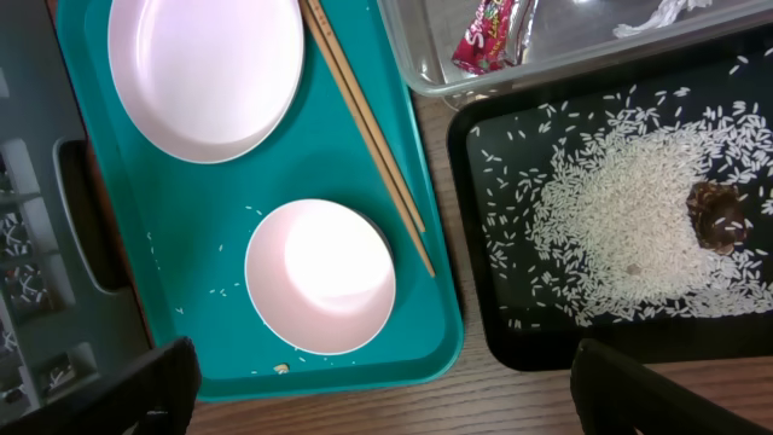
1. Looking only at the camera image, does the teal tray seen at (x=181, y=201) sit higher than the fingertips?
yes
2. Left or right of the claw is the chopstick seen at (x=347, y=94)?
left
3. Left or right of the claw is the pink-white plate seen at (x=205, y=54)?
left
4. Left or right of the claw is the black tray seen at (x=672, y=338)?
right
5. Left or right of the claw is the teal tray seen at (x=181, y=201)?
left
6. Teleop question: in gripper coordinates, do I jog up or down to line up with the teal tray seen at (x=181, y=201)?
down
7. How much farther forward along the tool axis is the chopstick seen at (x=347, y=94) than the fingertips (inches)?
9.6
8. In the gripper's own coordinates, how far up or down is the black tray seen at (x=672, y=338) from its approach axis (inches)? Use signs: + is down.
4.6
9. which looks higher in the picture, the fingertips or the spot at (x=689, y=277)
the spot at (x=689, y=277)
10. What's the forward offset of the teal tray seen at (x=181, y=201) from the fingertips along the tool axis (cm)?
26.6
